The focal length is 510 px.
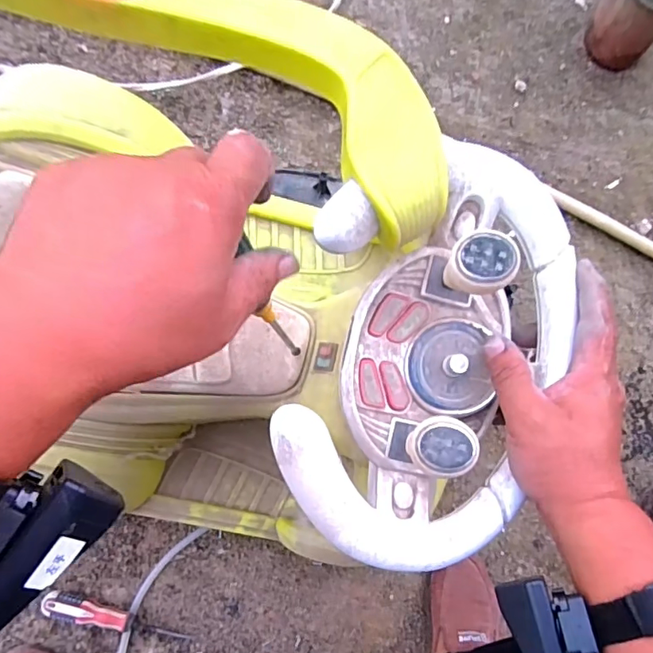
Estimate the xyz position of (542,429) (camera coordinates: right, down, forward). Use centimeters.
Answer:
(12.7, 6.2, 28.4)

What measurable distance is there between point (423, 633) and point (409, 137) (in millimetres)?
616

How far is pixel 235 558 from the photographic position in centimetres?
65.8

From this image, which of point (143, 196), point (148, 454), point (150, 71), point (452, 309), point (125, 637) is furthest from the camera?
point (150, 71)

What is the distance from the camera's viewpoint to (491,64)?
3.021 ft

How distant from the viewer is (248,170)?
0.777 ft

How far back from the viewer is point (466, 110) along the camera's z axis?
35.41 inches

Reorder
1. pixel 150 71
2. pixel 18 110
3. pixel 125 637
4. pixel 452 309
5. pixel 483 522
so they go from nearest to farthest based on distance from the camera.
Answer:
pixel 483 522 < pixel 452 309 < pixel 18 110 < pixel 125 637 < pixel 150 71

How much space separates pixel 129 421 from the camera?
503 millimetres

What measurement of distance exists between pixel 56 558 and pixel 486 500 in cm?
24.8

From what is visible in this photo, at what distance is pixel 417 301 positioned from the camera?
1.150 ft

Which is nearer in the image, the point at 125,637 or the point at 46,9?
the point at 46,9

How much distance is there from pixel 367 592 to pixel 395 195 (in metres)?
0.56

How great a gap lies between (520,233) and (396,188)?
0.09 meters

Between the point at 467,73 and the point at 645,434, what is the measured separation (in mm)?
648

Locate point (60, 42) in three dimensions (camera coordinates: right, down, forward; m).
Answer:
(-0.382, -0.391, 0.855)

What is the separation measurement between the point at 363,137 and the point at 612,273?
67.1 centimetres

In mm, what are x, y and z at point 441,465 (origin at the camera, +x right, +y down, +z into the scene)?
(65, 80, 269)

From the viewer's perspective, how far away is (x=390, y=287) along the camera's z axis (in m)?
0.35

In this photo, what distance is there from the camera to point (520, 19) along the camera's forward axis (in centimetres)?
95.3

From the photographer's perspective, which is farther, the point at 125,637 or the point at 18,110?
the point at 125,637

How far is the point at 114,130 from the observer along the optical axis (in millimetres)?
534

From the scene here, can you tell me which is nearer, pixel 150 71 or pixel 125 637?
pixel 125 637
